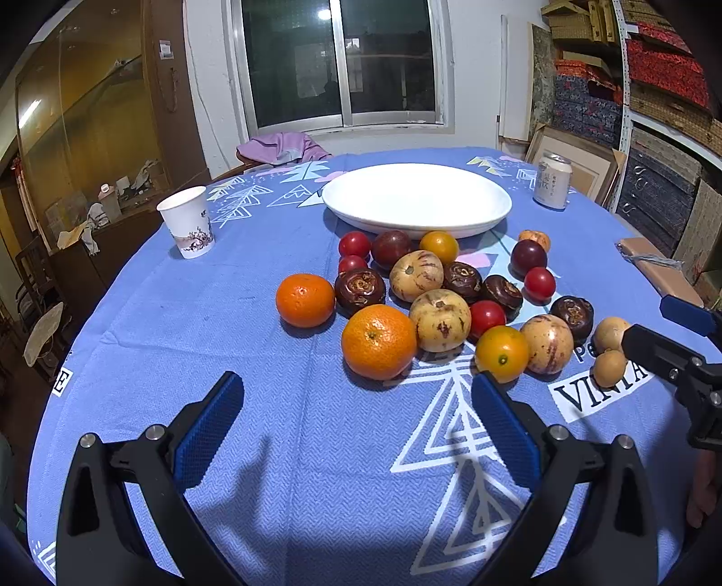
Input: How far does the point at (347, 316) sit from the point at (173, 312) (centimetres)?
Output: 18.4 centimetres
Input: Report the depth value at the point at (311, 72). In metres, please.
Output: 1.132 metres
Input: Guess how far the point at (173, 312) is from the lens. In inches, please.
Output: 9.6 inches
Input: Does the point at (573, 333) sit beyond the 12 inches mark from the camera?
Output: no
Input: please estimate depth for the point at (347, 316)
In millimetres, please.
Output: 225 millimetres
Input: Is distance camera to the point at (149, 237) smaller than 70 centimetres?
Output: no
